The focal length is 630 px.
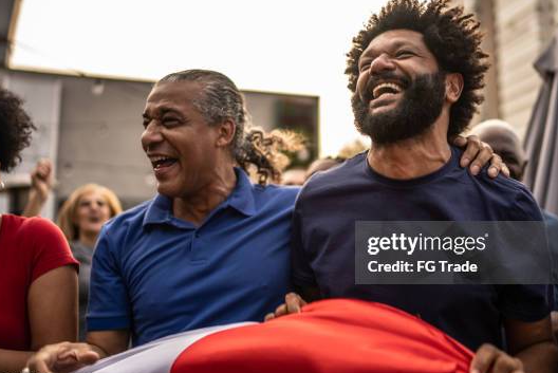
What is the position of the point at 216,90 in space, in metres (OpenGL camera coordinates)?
(-0.25, 0.38, -2.50)

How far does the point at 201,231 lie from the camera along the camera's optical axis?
90.5 inches

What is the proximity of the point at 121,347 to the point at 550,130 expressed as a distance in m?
2.66

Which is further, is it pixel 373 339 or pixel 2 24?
pixel 2 24

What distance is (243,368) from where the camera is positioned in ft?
5.19

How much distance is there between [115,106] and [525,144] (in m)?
8.34

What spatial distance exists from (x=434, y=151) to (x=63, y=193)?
12.2 metres

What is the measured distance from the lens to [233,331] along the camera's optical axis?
5.71 feet

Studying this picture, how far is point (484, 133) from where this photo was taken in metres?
3.16

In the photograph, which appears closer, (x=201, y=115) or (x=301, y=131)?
(x=201, y=115)

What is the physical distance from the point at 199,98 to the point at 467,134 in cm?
101

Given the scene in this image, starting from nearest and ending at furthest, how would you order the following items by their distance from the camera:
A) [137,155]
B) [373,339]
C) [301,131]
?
[373,339], [301,131], [137,155]

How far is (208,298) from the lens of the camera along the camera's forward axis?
2.14 metres

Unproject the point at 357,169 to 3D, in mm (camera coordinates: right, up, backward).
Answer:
(250, 54, -1986)

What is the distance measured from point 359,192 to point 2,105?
1.47 m

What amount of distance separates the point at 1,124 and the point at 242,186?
3.13 ft

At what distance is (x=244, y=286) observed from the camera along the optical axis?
2145 mm

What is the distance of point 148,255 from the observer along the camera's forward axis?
2245 mm

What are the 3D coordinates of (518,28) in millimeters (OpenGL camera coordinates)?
(2704, 1791, -7009)

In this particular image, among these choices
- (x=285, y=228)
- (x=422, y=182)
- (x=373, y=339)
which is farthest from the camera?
(x=285, y=228)

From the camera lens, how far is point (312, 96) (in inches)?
158

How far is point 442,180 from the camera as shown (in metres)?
1.86
